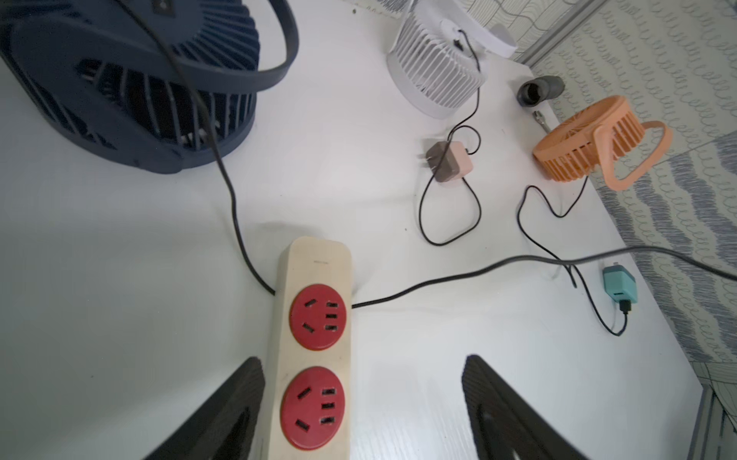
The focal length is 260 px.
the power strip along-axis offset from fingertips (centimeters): 1.0
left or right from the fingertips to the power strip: left
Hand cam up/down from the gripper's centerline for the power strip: down
